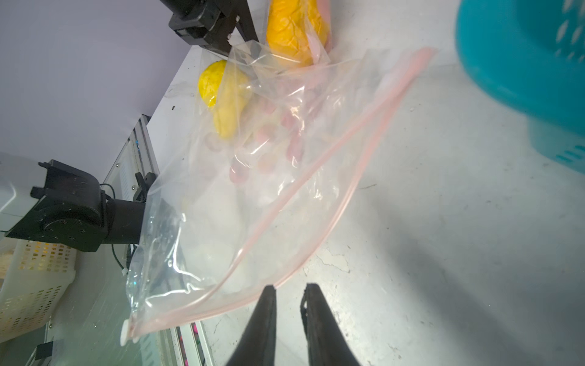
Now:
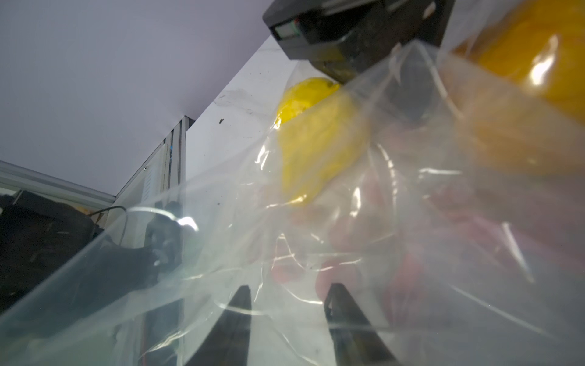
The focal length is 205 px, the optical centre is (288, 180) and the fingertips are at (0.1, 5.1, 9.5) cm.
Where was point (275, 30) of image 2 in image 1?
[177, 31]
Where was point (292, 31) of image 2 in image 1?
[185, 33]
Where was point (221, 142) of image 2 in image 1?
[177, 122]
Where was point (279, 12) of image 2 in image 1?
[177, 25]
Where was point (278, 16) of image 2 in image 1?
[177, 27]
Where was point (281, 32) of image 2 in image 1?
[181, 33]
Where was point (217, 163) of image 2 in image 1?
[177, 136]
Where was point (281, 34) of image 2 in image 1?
[181, 34]
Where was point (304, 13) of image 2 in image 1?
[189, 27]
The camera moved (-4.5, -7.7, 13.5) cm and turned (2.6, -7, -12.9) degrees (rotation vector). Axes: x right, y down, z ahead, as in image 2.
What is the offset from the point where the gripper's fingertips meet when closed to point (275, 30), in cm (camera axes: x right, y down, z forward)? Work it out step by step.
In image 1: (177, 31)
Lens distortion: small, but non-square pixels can throw off triangulation
Depth ≈ 11.2 cm
Right of the camera ≈ -0.7 cm
Down from the camera ≈ -7.7 cm
Offset = (right, down, depth) − fingertips = (-0.7, -7.7, 11.2) − (0.1, 5.1, 9.5) = (-0.8, -12.8, 1.7) cm
Between the fingers? no
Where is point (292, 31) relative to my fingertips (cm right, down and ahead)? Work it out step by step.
In image 1: (185, 33)
Lens distortion: small, but non-square pixels can throw off triangulation
Depth ≈ 10.2 cm
Right of the camera ≈ 0.2 cm
Down from the camera ≈ -6.9 cm
Offset = (right, down, depth) − fingertips = (0.2, -6.9, 10.2) − (0.1, 5.1, 9.5) = (0.1, -12.0, 0.7) cm
Between the fingers? no
